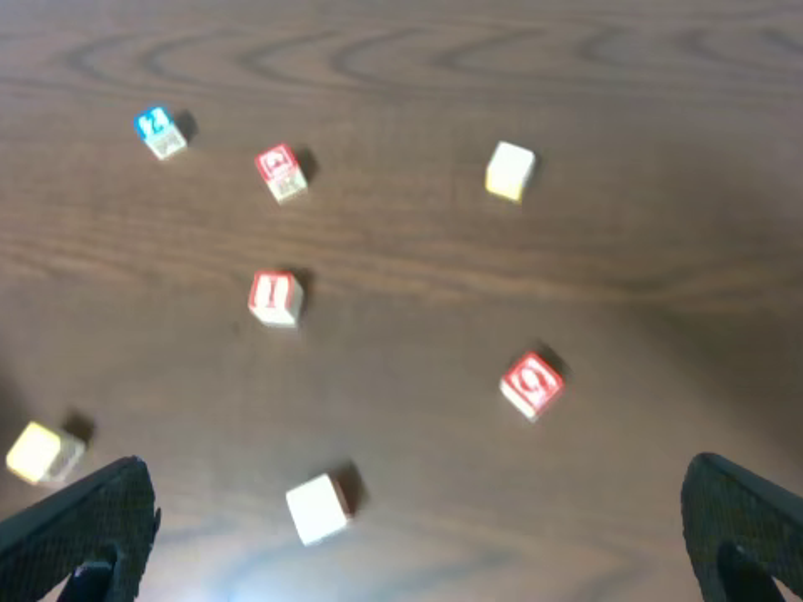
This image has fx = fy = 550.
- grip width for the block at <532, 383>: 3.5 cm
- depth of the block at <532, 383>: 37.0 cm
